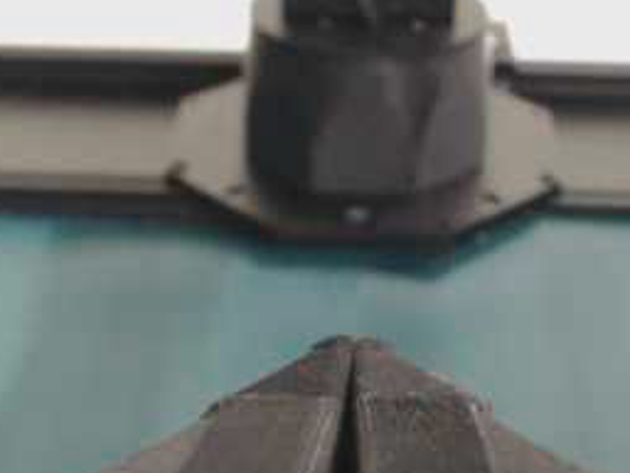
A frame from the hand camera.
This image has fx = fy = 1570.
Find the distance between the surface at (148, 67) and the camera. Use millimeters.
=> 1016 millimeters
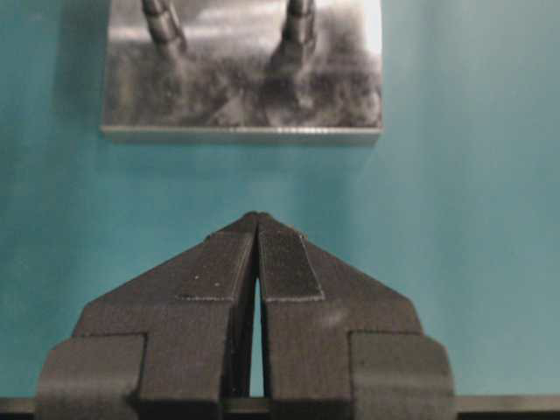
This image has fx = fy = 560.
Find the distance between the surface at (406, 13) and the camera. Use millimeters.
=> 333 millimeters
